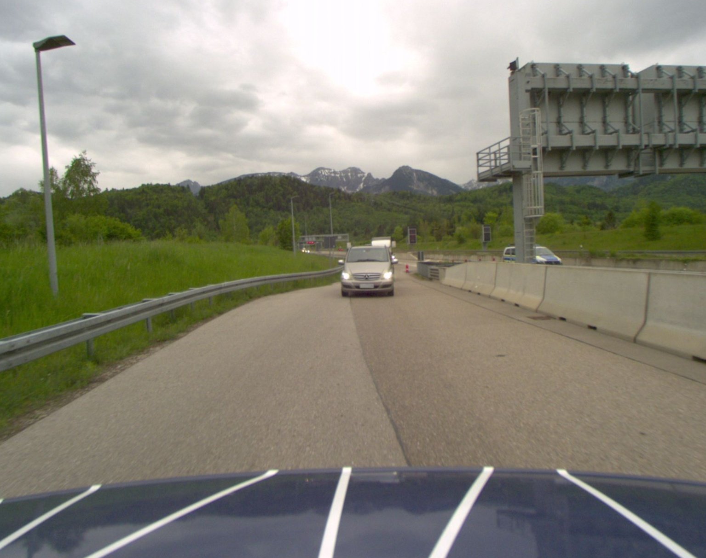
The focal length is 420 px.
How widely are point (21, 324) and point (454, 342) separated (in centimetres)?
782

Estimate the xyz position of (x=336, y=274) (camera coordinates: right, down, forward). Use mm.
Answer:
(-1188, -342, 28512)

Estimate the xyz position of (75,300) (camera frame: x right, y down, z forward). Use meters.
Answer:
(-5.95, 0.45, 8.90)

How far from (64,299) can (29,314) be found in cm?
247

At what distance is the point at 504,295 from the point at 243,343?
326 inches

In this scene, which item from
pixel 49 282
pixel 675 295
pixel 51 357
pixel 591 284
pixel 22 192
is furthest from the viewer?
pixel 22 192

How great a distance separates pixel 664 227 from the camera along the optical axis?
203 feet

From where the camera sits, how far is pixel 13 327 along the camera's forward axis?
7055 mm

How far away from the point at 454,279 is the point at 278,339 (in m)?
12.5

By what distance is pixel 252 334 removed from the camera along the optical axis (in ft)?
29.3

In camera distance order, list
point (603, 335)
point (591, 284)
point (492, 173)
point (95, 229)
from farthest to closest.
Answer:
point (95, 229), point (492, 173), point (591, 284), point (603, 335)

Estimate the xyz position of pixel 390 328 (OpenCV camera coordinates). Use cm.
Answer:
(81, 105, 914)

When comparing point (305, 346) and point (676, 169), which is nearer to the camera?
point (305, 346)

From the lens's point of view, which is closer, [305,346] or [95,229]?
[305,346]

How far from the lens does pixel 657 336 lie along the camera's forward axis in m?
6.51

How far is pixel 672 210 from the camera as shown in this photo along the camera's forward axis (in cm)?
6808

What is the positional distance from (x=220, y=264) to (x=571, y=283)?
1537cm

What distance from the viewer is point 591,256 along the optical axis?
33.5 m

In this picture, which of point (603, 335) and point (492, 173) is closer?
point (603, 335)

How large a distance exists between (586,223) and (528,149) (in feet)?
200

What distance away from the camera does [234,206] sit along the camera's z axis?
7403 cm

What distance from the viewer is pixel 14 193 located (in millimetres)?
53234

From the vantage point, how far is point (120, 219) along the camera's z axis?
28399 mm
